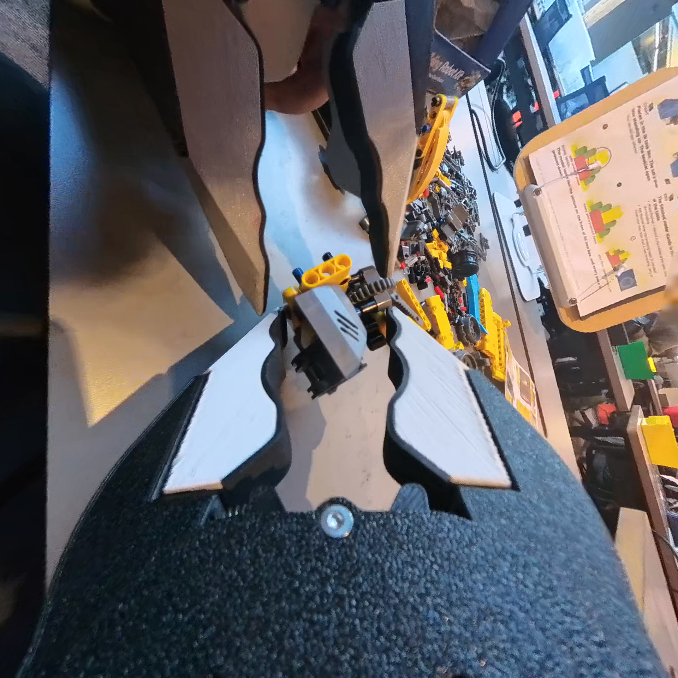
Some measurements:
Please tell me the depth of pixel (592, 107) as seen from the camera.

415 mm

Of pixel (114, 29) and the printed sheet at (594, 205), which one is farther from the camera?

the printed sheet at (594, 205)

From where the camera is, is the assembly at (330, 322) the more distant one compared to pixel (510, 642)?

yes

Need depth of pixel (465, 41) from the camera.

369 mm

